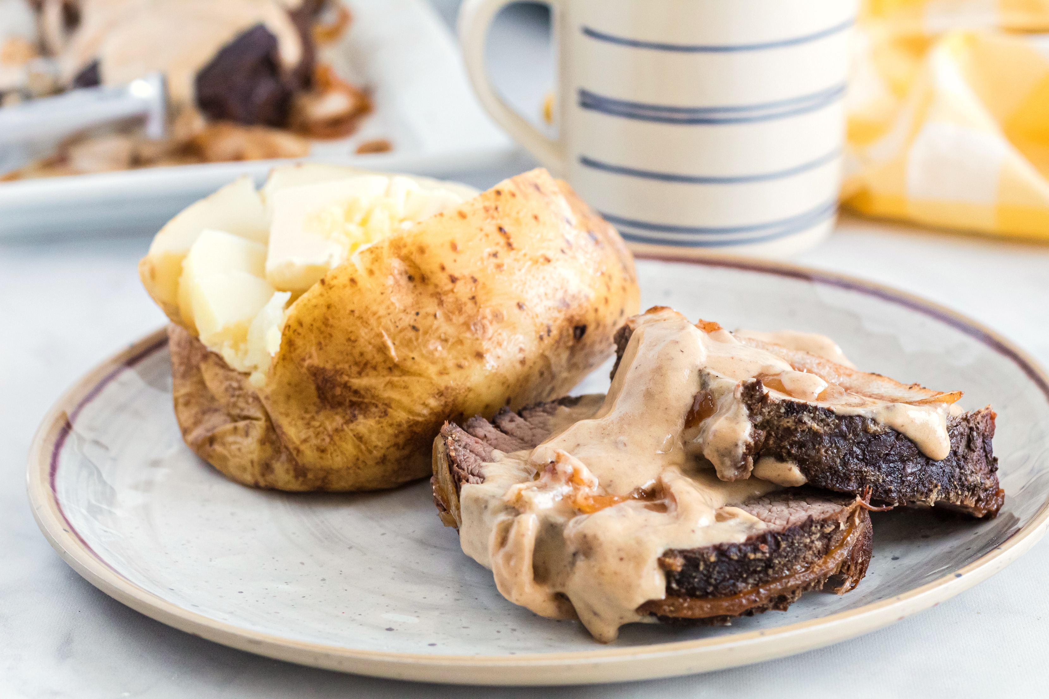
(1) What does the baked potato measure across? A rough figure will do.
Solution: around 7 cm
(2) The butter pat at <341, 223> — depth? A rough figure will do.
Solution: around 38 cm
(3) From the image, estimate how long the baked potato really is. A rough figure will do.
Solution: around 11 cm
